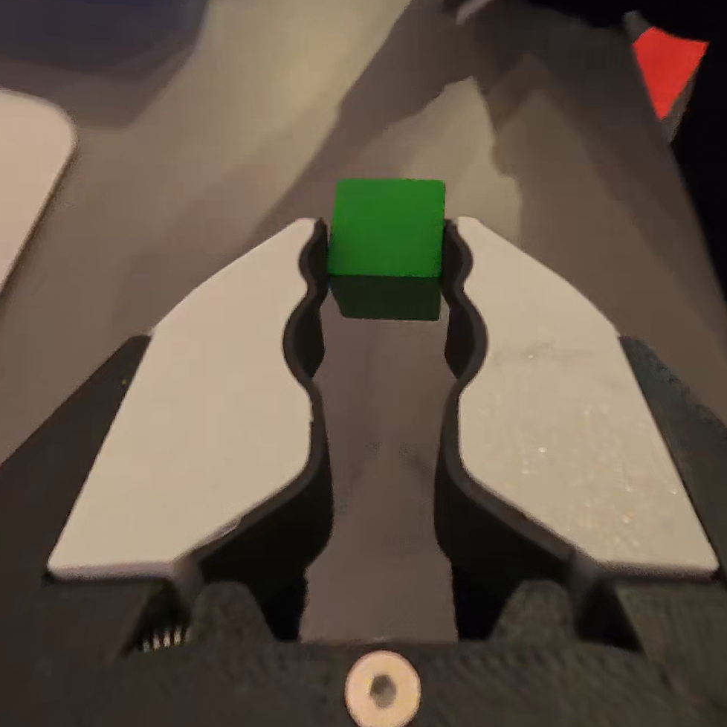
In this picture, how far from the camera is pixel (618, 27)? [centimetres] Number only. 47.2
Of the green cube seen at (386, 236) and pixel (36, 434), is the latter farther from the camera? no
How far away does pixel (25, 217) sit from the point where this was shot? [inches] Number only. 10.7
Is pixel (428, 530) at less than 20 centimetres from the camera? no
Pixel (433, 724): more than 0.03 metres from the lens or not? yes
